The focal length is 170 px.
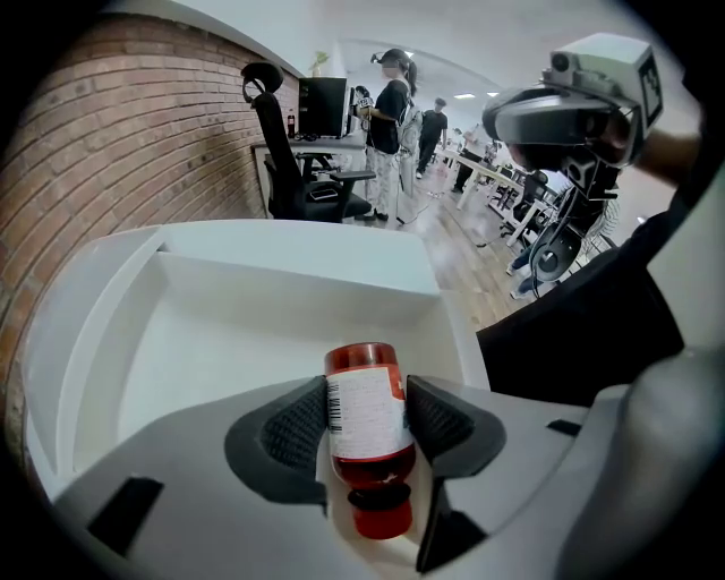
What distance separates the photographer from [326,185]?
3.512ft

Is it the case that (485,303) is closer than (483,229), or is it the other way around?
(485,303)

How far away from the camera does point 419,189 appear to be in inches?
105.67

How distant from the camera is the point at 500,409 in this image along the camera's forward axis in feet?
0.17

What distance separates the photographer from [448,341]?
0.335 ft

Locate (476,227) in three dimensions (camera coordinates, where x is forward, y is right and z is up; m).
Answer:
(2.166, 1.656, 0.966)

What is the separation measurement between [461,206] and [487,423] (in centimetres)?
319.8

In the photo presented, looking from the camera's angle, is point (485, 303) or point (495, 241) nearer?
point (485, 303)

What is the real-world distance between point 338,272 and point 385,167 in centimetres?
163.9

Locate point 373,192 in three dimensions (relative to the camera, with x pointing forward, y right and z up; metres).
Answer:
(1.612, 0.098, 1.038)

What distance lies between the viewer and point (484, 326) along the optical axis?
114.0 centimetres

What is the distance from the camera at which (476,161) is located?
6.968ft

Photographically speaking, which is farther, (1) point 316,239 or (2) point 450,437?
(1) point 316,239

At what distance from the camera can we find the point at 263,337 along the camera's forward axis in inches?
5.04

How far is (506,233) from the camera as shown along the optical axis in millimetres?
2205

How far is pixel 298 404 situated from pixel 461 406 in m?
0.08

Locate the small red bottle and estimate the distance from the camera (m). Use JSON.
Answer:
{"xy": [365, 415], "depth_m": 0.085}

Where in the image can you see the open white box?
[227, 329]

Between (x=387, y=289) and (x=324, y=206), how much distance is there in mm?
970
